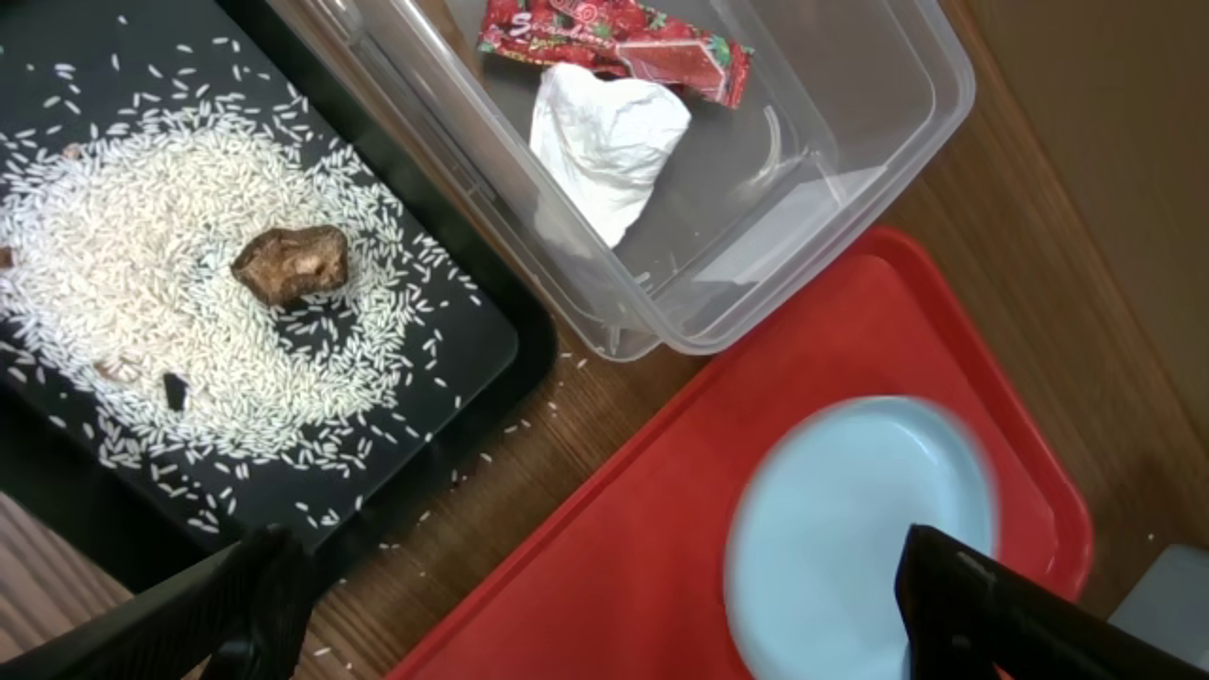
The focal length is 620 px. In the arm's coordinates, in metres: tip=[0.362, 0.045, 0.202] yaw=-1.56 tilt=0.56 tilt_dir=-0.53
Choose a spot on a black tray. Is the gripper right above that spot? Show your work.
Black tray: pixel (99, 503)
Where the gripper would land: (466, 418)
Offset right in the picture: about -0.147 m
Offset up in the picture: about -0.032 m
Picture right, in the arm's axes = (cos(yaw), sin(yaw)) = (cos(-1.56), sin(-1.56)) = (0.011, -1.000)
Picture up, in the arm's axes = (-sin(yaw), cos(yaw)) = (1.000, 0.011)
Move = offset right * picture right + offset up * picture up = -0.147 * (0.011, -1.000) + (-0.032) * (1.000, 0.011) = (-0.034, 0.147) m
Target = tip + move = (0.362, 0.045) + (-0.034, 0.147) = (0.328, 0.192) m
Length of the move = sqrt((-0.034)^2 + 0.147^2) = 0.151 m
Lined up (within 0.02 m)? 0.151 >= 0.02, so no
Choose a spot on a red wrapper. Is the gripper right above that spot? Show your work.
Red wrapper: pixel (614, 36)
Where the gripper would land: (466, 418)
Offset right in the picture: about 0.066 m
Offset up in the picture: about 0.187 m
Picture right, in the arm's axes = (cos(yaw), sin(yaw)) = (cos(-1.56), sin(-1.56)) = (0.011, -1.000)
Picture up, in the arm's axes = (-sin(yaw), cos(yaw)) = (1.000, 0.011)
Move = offset right * picture right + offset up * picture up = 0.066 * (0.011, -1.000) + 0.187 * (1.000, 0.011) = (0.188, -0.064) m
Target = tip + move = (0.362, 0.045) + (0.188, -0.064) = (0.550, -0.019) m
Length of the move = sqrt(0.188^2 + (-0.064)^2) = 0.199 m
Lined up (within 0.02 m)? 0.199 >= 0.02, so no
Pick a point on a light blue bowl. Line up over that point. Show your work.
Light blue bowl: pixel (875, 471)
Where the gripper would land: (466, 418)
Offset right in the picture: about 0.242 m
Offset up in the picture: about -0.037 m
Picture right, in the arm's axes = (cos(yaw), sin(yaw)) = (cos(-1.56), sin(-1.56)) = (0.011, -1.000)
Picture up, in the arm's axes = (-sin(yaw), cos(yaw)) = (1.000, 0.011)
Move = offset right * picture right + offset up * picture up = 0.242 * (0.011, -1.000) + (-0.037) * (1.000, 0.011) = (-0.034, -0.242) m
Target = tip + move = (0.362, 0.045) + (-0.034, -0.242) = (0.328, -0.197) m
Length of the move = sqrt((-0.034)^2 + (-0.242)^2) = 0.244 m
Lined up to begin with (within 0.02 m)? 0.244 >= 0.02, so no
